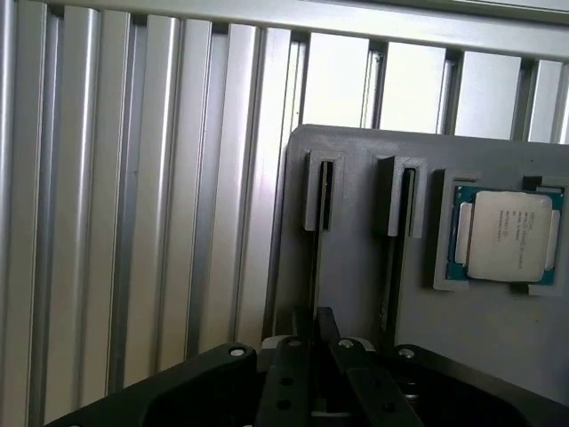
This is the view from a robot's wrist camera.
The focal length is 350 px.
The spot at pixel (x=306, y=341) has a depth from the camera of 11.6 centimeters.
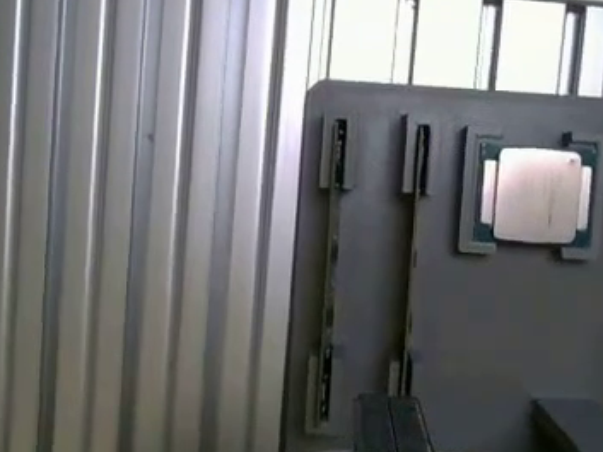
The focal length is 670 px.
The spot at pixel (x=380, y=275) has a depth from the camera of 31.7 centimeters.
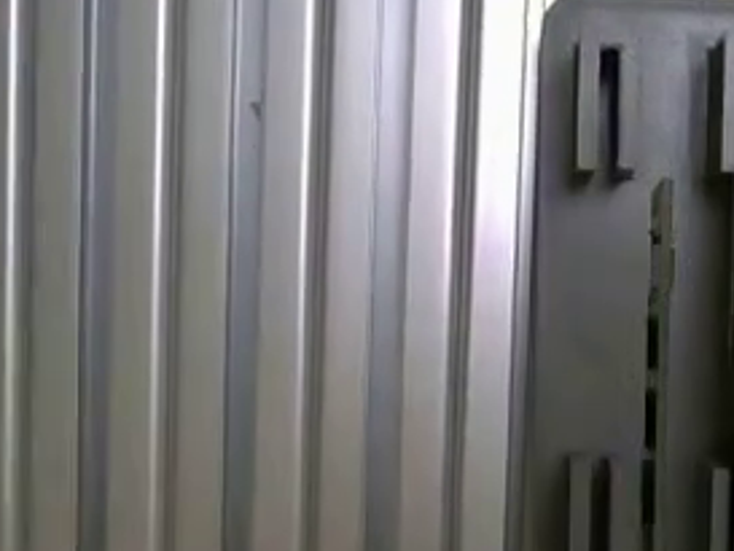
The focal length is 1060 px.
The spot at pixel (x=157, y=479) has a depth from the camera of 30.3 centimeters.
